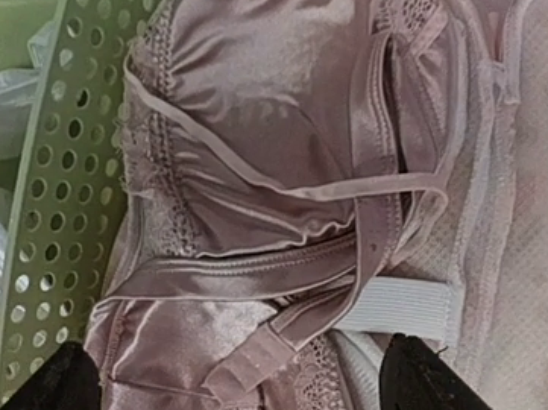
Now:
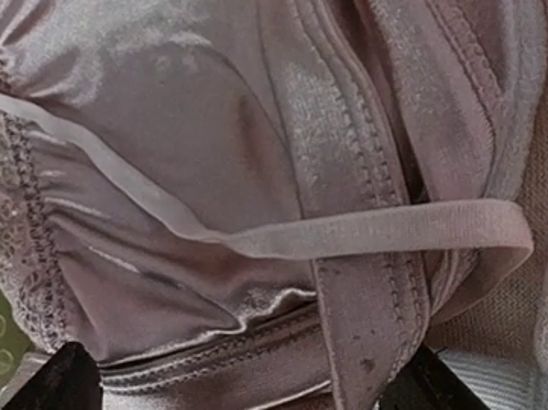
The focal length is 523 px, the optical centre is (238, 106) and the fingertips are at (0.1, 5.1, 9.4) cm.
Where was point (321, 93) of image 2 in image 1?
[370, 129]
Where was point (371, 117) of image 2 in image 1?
[390, 142]
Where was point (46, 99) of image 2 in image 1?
[190, 111]
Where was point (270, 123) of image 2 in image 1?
[328, 148]
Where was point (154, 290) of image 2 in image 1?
[252, 220]
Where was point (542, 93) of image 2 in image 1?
[460, 151]
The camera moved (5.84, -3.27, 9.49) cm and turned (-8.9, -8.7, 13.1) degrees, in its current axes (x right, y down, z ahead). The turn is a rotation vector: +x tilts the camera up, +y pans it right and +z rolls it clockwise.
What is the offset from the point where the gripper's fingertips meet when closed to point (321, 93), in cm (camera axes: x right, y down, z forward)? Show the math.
In image 1: (370, 129)
Lens distortion: small
With the camera's turn undone = (370, 129) rotated by (8.9, 8.7, -13.1) degrees = (452, 5)
Shift in x = 452 - 321 = 131 px
Pixels from centre = 452 - 238 = 214 px
Depth = (focal length * move right - pixels from centre * move ahead) / shift = (523 * 5.84 - 214 * 9.49) / 131 = (3054.32 - 2030.86) / 131 = 1023.46 / 131 = 7.8 cm
Right of the camera = (x - centre x) * depth / focal length = (321 - 238) * 7.8 / 523 = 1.2 cm
Down from the camera = (y - centre y) * depth / focal length = (93 - 106) * 7.8 / 523 = -0.2 cm
From the fingertips = (right, down, depth) - fingertips = (1.2, -0.2, 7.8) - (0.1, 5.1, 9.4) = (1.1, -5.3, -1.6) cm
Would closing now pinch that exact spot? no
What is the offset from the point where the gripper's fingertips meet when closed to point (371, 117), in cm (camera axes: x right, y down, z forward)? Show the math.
In image 1: (390, 142)
Lens distortion: small
With the camera's turn undone = (390, 142) rotated by (8.9, 8.7, -13.1) degrees = (477, 14)
Shift in x = 477 - 371 = 106 px
Pixels from centre = 477 - 238 = 239 px
Depth = (focal length * move right - pixels from centre * move ahead) / shift = (523 * 5.84 - 239 * 9.49) / 106 = (3054.32 - 2268.11) / 106 = 786.21 / 106 = 7.4 cm
Right of the camera = (x - centre x) * depth / focal length = (371 - 238) * 7.4 / 523 = 1.9 cm
Down from the camera = (y - centre y) * depth / focal length = (117 - 106) * 7.4 / 523 = 0.2 cm
From the fingertips = (right, down, depth) - fingertips = (1.9, 0.2, 7.4) - (0.1, 5.1, 9.4) = (1.8, -4.9, -2.0) cm
Would closing now pinch that exact spot? no
